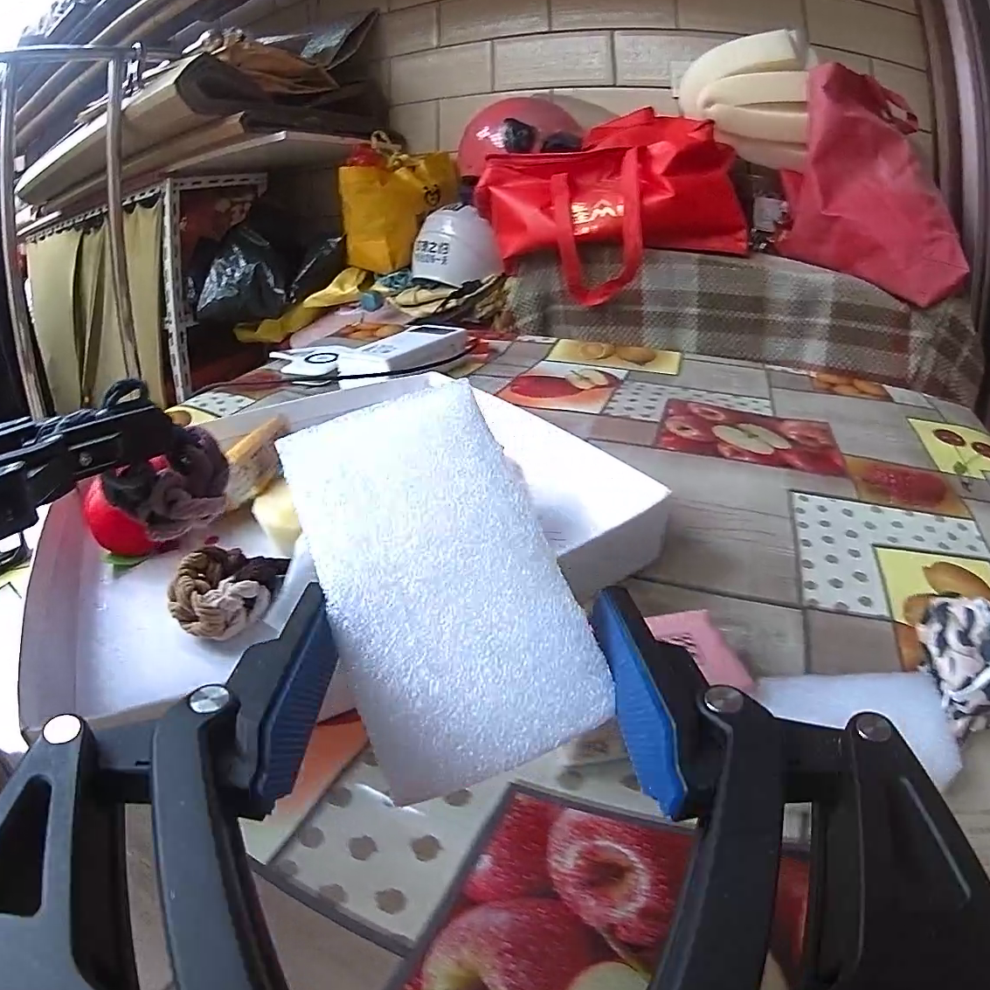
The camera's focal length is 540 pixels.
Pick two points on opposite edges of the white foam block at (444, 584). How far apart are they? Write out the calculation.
Physical span ≈ 4.9 cm
Edges: (332, 628), (548, 545)
Span in pixels = sqrt((548 - 332)^2 + (628 - 545)^2) = 231 px
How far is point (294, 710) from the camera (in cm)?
8.0
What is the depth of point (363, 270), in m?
1.056
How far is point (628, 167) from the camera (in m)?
0.648
